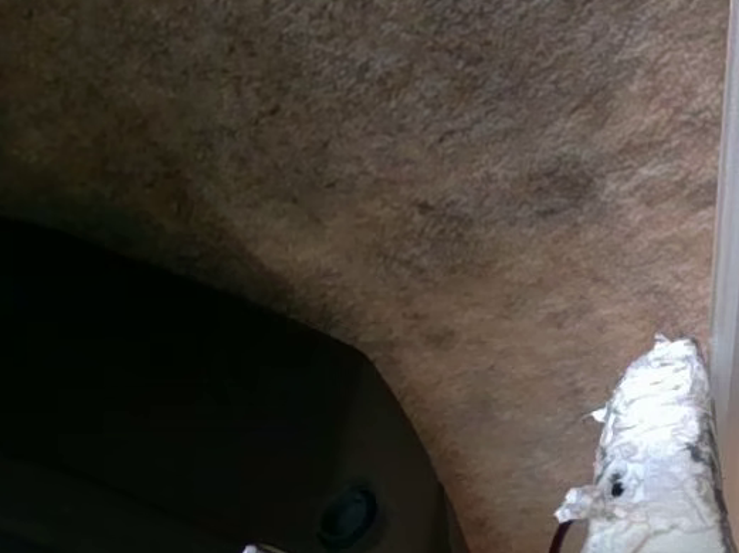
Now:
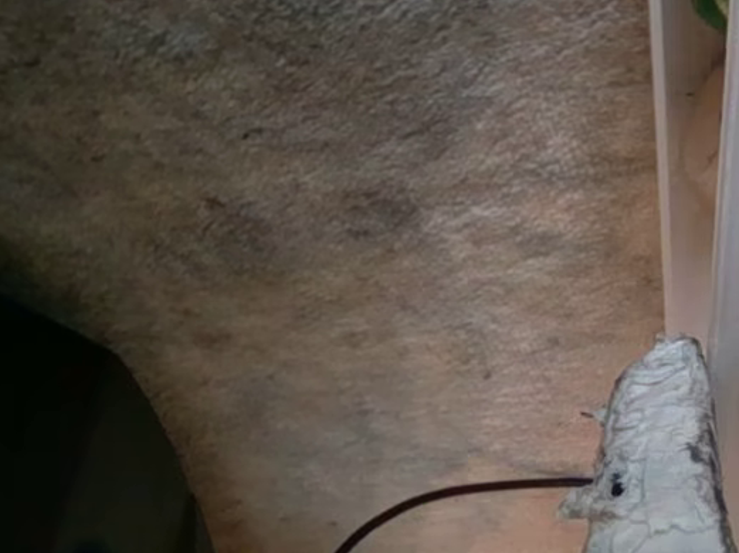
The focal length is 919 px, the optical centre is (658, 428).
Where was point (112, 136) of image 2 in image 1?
[340, 162]
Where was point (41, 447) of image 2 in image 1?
[316, 431]
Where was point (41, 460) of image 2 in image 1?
[318, 441]
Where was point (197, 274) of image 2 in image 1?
[420, 277]
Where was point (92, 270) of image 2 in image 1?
[339, 288]
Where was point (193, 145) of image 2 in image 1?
[402, 156]
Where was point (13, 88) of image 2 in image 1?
[264, 135]
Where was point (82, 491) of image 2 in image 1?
[351, 466]
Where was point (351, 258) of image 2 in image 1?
[542, 239]
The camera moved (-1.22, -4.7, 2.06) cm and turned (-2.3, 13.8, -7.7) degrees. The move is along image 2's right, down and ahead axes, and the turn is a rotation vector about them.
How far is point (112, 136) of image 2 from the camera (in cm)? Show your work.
In image 1: (340, 162)
Lens distortion: too large to triangulate
Estimated depth ≈ 31.5 cm
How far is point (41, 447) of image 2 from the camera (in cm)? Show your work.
In image 1: (316, 431)
Lens distortion: too large to triangulate
Estimated depth ≈ 33.3 cm
